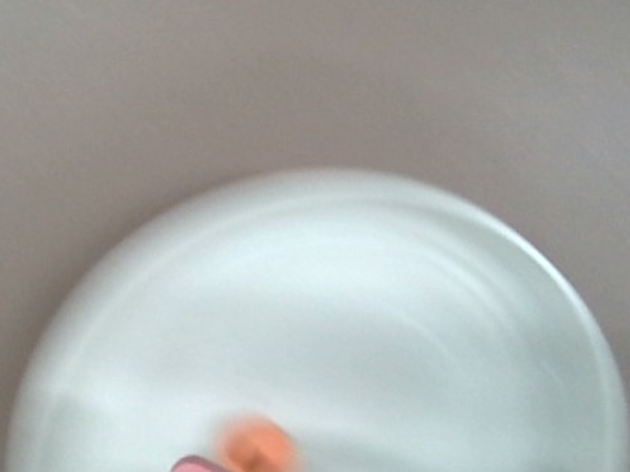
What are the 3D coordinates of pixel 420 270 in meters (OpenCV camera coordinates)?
(0.034, 0.012, 0.239)

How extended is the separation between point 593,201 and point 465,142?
0.052m

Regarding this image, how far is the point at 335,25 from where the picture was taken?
0.238m

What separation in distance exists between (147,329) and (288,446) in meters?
0.064

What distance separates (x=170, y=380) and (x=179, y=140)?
7.8 cm

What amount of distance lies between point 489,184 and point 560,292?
0.143 ft

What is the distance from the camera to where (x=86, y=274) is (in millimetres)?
230

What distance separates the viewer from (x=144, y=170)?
0.230 m

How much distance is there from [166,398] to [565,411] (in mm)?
136

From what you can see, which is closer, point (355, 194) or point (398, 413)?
point (355, 194)

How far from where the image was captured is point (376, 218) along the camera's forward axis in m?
0.230

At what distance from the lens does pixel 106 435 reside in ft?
0.735

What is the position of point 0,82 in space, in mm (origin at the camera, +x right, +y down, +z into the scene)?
(-98, -48, 219)

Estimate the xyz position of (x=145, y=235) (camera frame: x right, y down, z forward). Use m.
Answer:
(-0.055, 0.000, 0.231)

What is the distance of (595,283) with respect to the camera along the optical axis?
0.265 m

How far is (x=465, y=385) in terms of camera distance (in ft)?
0.819

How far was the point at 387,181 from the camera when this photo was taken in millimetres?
246

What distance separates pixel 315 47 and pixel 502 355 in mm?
120

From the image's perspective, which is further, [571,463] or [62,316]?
[571,463]

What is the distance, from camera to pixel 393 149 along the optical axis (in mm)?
246

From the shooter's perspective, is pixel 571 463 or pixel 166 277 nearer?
pixel 166 277
